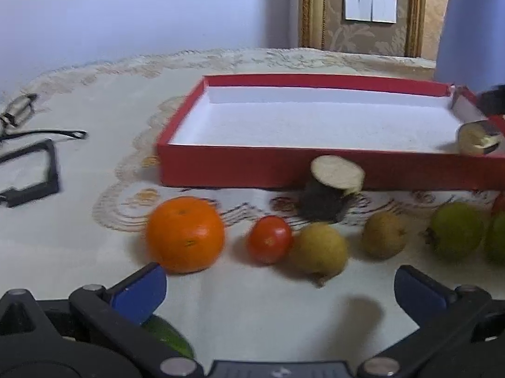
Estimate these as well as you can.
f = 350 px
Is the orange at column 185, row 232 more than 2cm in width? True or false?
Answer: True
